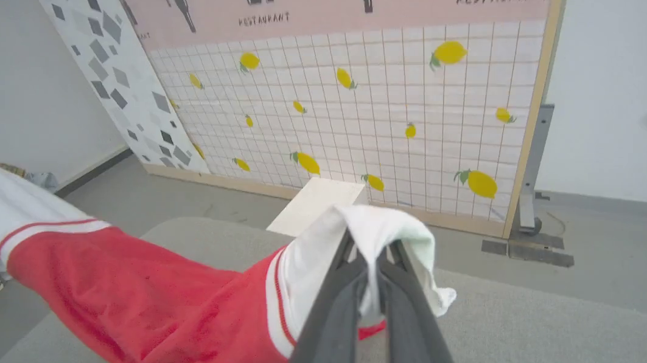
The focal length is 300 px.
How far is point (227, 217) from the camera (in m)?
1.255
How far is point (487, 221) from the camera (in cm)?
93.7
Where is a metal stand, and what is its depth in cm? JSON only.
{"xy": [529, 223], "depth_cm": 89.1}
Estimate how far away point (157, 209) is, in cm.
139.9
